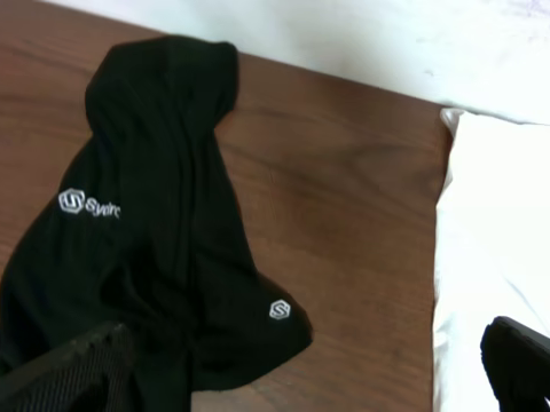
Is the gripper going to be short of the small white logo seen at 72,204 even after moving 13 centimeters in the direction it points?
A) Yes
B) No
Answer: A) Yes
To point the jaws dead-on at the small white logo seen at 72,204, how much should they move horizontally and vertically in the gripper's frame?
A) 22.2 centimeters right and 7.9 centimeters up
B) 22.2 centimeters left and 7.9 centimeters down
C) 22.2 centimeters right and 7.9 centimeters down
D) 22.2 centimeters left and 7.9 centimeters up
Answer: B) 22.2 centimeters left and 7.9 centimeters down
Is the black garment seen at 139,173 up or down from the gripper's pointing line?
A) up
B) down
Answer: B) down
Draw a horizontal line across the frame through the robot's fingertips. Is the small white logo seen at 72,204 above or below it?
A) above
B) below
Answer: A) above
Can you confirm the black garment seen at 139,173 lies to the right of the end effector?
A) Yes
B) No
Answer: B) No
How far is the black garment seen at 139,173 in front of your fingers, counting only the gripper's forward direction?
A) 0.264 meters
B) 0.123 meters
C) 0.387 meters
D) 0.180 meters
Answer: A) 0.264 meters
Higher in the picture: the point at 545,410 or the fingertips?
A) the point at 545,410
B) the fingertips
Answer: B) the fingertips
